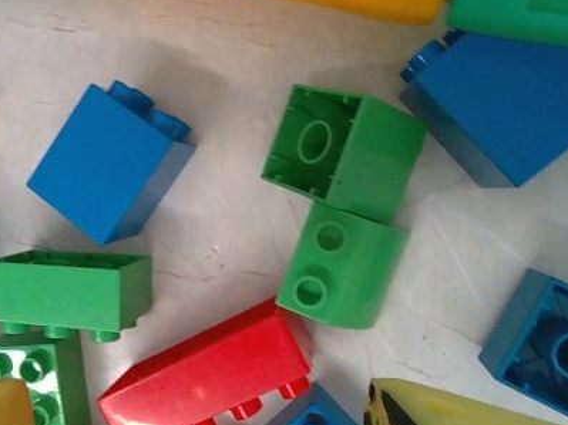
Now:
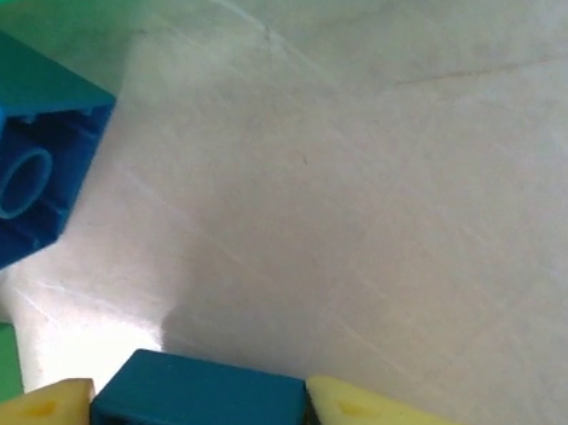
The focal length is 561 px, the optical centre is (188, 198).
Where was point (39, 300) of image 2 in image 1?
[442, 221]
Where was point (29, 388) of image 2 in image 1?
[398, 278]
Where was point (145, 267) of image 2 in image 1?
[537, 222]
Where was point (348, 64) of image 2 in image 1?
out of view
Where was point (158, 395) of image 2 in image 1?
out of view
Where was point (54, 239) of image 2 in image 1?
[488, 186]
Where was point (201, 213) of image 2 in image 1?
out of view
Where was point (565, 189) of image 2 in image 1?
out of view
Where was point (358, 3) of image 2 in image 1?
out of view
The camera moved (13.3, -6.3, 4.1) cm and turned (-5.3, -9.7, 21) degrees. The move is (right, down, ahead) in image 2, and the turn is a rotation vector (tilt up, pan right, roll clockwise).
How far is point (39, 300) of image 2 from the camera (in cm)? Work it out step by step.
In image 1: (442, 221)
Lens distortion: small
Without the rotation = (442, 221) rotated by (5.3, 9.7, -21) degrees = (548, 49)
Parallax in x = 548 − 39 = 509 px
Pixels from centre = 548 − 188 = 360 px
Depth = (focal length × move right − pixels from centre × move ahead) / parallax = (561 × 13.3 − 360 × 4.1) / 509 = (7461.3 − 1476) / 509 = 5985.3 / 509 = 11.8 cm
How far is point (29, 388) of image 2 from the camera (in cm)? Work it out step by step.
In image 1: (398, 278)
Lens distortion: small
Without the rotation = (398, 278) rotated by (5.3, 9.7, -21) degrees = (519, 126)
Parallax in x = 519 − 29 = 490 px
Pixels from centre = 519 − 188 = 331 px
Depth = (focal length × move right − pixels from centre × move ahead) / parallax = (561 × 13.3 − 331 × 4.1) / 490 = (7461.3 − 1357.1) / 490 = 6104.2 / 490 = 12.5 cm
